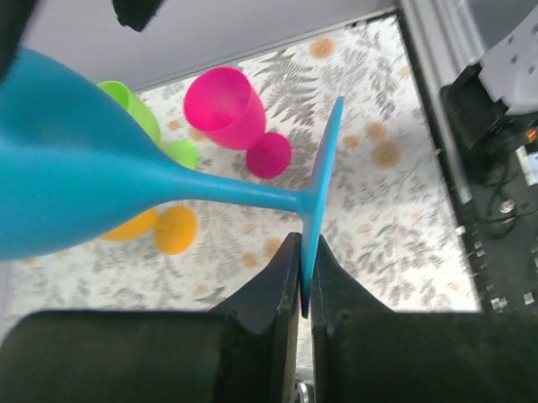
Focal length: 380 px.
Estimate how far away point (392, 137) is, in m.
0.537
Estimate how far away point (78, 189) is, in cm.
11.4
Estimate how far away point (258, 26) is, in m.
0.654
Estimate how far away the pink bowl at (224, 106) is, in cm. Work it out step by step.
Physical size ≈ 10.0 cm
Edge pixels: (201, 75), (249, 147)
Size in the image = √((249 − 201)² + (147 − 75)²) = 87 px
Depth = focal length × physical size / size in the image = 380 × 10.0 / 87 = 43.7 cm
